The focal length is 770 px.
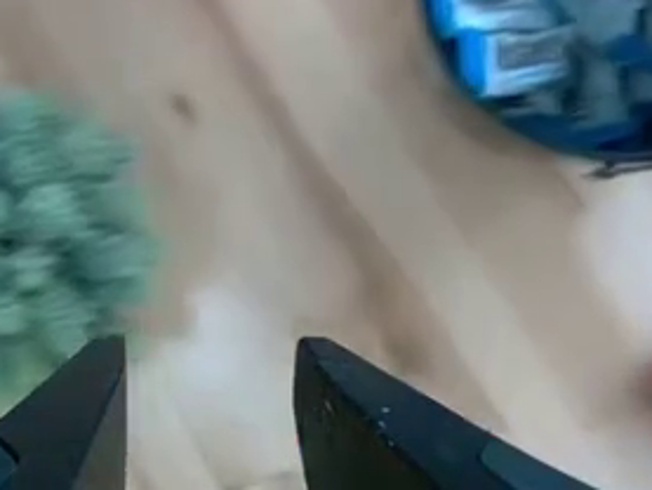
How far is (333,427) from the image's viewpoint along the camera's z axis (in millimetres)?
93

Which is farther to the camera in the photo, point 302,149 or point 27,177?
point 302,149

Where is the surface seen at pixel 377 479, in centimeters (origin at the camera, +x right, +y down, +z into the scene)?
(0.5, 2.4, 8.2)

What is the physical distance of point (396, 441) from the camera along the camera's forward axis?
78mm

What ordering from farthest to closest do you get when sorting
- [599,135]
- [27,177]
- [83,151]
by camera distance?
1. [599,135]
2. [83,151]
3. [27,177]

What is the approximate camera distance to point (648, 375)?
414mm

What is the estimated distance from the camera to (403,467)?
0.251 feet

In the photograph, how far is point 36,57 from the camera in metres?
0.421

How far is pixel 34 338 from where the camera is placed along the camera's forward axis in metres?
0.303

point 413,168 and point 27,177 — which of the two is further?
point 413,168

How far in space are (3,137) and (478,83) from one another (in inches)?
8.06

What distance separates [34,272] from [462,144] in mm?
231

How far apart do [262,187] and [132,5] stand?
0.418 ft

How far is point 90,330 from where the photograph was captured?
32.6 cm

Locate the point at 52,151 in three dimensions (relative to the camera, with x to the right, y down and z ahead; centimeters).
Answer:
(-11.6, -4.0, 31.2)

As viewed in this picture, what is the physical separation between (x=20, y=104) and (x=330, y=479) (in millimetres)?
266

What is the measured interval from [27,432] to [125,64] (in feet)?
1.246

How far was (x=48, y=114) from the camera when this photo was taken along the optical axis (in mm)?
319

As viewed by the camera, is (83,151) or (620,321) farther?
(620,321)

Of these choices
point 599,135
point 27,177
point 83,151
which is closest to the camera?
point 27,177

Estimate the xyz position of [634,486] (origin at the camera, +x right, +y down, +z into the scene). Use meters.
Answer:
(0.147, 0.118, 0.412)

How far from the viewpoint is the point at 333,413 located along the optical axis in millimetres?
93

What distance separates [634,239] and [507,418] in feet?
0.354
